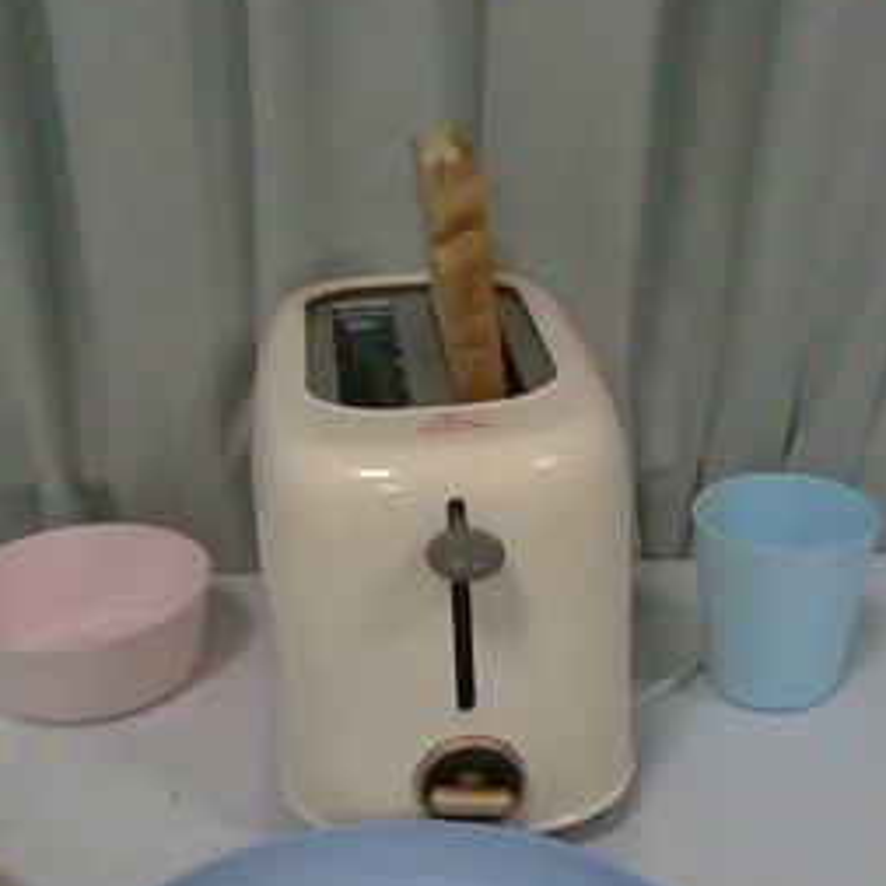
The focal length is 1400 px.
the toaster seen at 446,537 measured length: 7.1 in
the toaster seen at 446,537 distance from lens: 17.2 in
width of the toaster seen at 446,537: 5.0 in
